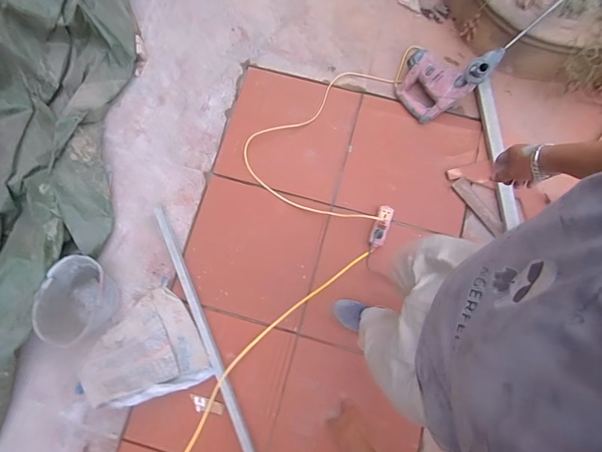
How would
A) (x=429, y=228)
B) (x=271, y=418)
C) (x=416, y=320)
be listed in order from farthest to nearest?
(x=429, y=228) → (x=271, y=418) → (x=416, y=320)

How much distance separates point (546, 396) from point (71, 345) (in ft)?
4.752

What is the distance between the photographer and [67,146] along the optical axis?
1.419 meters

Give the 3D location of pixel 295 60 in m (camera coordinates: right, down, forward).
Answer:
(-0.026, -0.741, 1.624)

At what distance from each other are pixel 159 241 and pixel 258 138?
57.8cm

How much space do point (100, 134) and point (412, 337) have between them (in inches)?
57.25

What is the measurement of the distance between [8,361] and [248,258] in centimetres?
87.0

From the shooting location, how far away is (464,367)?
0.298m

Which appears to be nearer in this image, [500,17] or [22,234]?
[22,234]

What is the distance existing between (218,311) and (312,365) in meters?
0.408

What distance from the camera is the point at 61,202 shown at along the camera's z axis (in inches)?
52.98

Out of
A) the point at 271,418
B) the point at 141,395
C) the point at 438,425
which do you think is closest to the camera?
the point at 438,425

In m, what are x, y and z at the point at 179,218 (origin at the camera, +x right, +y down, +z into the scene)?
(-0.487, -0.032, 1.456)

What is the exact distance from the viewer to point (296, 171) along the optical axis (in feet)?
4.924

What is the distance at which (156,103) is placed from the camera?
1558 millimetres

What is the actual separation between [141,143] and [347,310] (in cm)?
109.3

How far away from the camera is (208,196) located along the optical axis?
1473 millimetres

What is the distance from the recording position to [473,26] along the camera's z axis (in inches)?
61.25

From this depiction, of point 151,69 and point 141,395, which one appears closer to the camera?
point 141,395

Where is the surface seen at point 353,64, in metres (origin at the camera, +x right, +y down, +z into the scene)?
(0.231, -0.716, 1.610)

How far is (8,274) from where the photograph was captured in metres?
1.190

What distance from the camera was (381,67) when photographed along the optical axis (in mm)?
1610

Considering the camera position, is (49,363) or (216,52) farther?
(216,52)
